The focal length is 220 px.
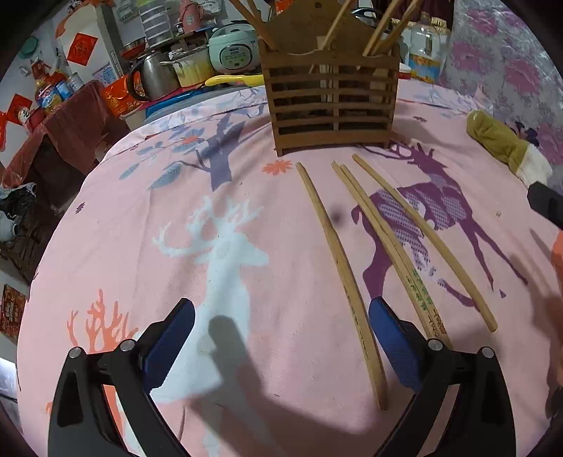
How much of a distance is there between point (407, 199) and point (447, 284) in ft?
0.28

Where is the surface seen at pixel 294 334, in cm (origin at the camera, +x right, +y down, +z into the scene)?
(0.7, 5.6, 11.8)

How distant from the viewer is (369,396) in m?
0.09

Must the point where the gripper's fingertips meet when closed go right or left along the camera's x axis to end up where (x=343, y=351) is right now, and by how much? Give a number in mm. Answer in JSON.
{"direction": "right", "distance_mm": 35}

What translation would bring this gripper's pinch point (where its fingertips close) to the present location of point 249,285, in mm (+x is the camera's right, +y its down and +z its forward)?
(-22, -4, 9)

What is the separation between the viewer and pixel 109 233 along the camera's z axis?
186mm

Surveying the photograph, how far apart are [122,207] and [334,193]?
0.24 m

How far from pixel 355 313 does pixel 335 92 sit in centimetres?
20.3

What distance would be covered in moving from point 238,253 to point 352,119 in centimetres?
18.5

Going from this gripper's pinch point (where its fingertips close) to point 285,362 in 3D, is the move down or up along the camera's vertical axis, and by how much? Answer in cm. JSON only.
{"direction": "down", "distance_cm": 3.5}

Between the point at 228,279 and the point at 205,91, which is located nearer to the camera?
the point at 228,279

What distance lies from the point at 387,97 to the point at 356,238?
6.74 inches

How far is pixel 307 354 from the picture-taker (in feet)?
0.36

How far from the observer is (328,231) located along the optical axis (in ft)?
0.52

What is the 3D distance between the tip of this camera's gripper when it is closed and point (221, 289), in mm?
42

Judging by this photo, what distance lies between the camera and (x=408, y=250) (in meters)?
0.14

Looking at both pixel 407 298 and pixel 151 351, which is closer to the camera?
pixel 151 351

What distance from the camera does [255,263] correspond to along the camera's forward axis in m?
0.15

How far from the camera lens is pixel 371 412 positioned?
84 mm

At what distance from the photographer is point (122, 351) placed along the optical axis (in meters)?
0.06

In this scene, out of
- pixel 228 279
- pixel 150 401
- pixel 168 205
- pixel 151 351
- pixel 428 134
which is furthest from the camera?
pixel 428 134

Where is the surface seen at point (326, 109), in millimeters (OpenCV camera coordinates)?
(46, -137, 194)

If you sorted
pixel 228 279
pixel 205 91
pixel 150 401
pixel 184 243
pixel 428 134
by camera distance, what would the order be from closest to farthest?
pixel 150 401 < pixel 228 279 < pixel 184 243 < pixel 428 134 < pixel 205 91

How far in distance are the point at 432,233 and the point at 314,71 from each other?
182mm

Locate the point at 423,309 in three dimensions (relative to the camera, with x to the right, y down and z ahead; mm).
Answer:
(90, 45, 111)

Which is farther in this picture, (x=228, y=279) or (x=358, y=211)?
(x=358, y=211)

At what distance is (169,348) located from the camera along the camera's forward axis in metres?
0.08
